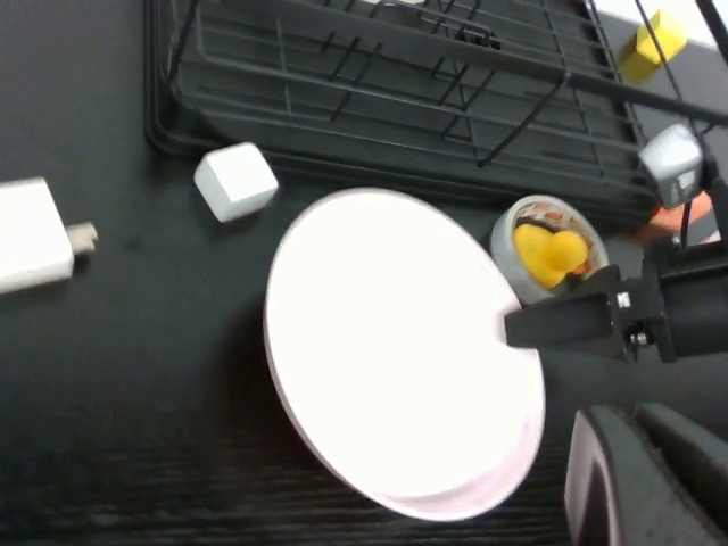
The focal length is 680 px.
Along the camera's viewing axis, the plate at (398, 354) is 39.4 cm out.
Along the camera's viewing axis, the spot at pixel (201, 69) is 44.4 cm out.
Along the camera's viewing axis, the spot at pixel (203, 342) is 38.0 cm out.
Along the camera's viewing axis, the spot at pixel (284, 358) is 33.7 cm out.
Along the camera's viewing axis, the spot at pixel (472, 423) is 38.9 cm out.
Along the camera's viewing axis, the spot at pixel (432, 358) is 40.4 cm out.
